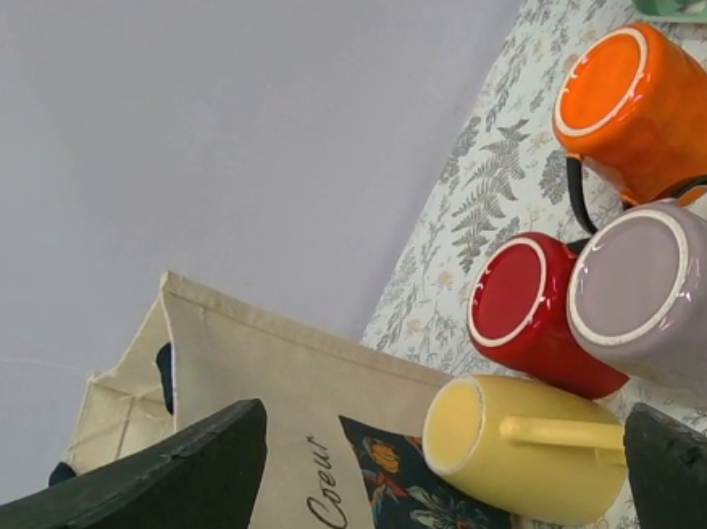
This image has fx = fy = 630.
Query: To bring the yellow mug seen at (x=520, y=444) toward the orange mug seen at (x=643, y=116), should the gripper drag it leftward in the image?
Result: no
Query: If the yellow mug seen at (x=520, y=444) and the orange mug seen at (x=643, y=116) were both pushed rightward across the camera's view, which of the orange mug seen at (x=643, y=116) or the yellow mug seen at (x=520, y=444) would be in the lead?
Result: the orange mug
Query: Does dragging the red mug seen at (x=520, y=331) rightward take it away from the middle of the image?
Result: yes
